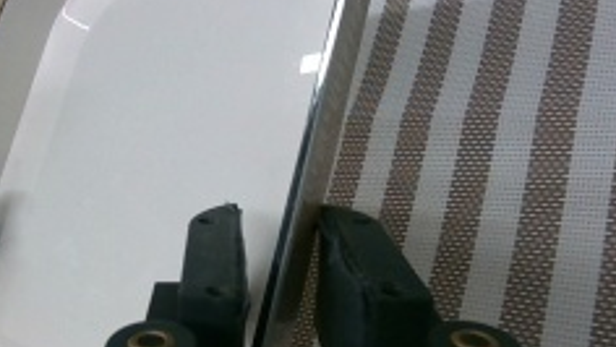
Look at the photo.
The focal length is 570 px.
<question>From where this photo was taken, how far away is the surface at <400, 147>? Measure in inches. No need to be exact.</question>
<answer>Approx. 8in</answer>
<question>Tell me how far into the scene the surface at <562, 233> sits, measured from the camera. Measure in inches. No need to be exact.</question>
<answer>Approx. 7in</answer>
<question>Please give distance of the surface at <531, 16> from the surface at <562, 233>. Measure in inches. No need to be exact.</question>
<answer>Approx. 3in</answer>
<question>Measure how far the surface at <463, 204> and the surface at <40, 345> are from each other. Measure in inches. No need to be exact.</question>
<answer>Approx. 6in</answer>
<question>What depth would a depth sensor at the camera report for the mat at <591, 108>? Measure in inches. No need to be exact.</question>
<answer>Approx. 7in</answer>
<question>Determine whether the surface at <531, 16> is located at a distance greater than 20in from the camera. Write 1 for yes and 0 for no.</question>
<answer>0</answer>
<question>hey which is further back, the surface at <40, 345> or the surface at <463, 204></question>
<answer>The surface at <463, 204></answer>
